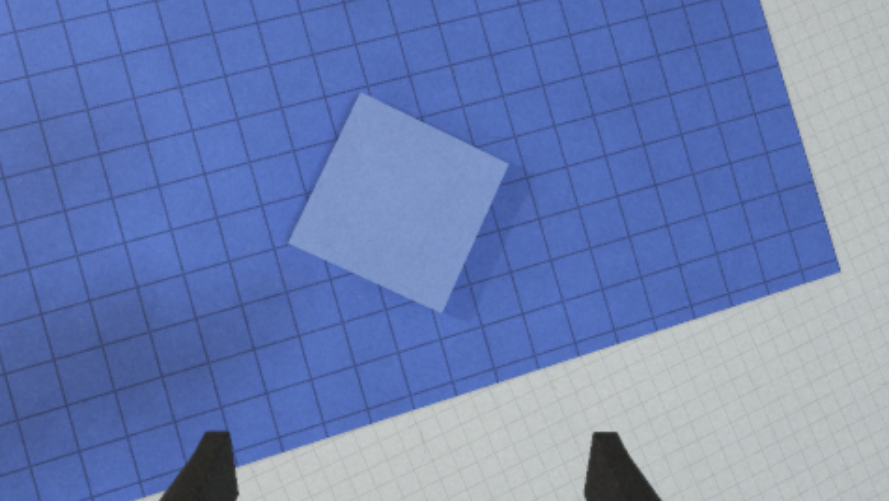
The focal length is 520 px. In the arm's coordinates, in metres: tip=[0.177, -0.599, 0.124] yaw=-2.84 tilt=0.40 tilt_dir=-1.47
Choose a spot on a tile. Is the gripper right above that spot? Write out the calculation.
Tile: at (398, 202)
Going straight down, the gripper lands at: (383, 330)
Gap right in the image ≈ 0.008 m
Gap up in the image ≈ 0.082 m
Image right, in the arm's axes = (cos(yaw), sin(yaw)) = (cos(-2.84), sin(-2.84)) = (-0.955, -0.297)
Image up, in the arm's axes = (-sin(yaw), cos(yaw)) = (0.297, -0.955)
Move = gap right × image right + gap up × image up = 0.008 × (-0.955, -0.297) + 0.082 × (0.297, -0.955) = (0.017, -0.081) m
New position = tip + move = (0.177, -0.599) + (0.017, -0.081) = (0.194, -0.680) m
Distance to move = √(0.017² + (-0.081)²) = 0.083 m
Lined up (within 0.02 m)? 0.083 ≥ 0.02, so no
